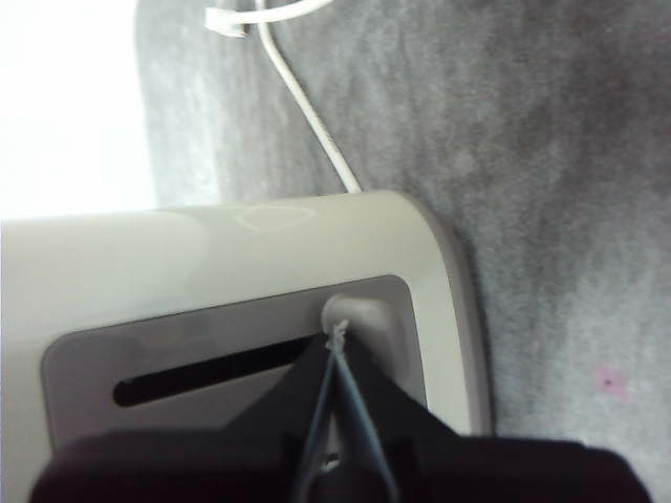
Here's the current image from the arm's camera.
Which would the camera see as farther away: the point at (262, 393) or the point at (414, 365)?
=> I'd go with the point at (414, 365).
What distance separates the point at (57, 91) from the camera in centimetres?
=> The depth is 92.5 cm.
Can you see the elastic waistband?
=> No.
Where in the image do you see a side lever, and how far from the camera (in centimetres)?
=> (350, 314), 15.4 cm
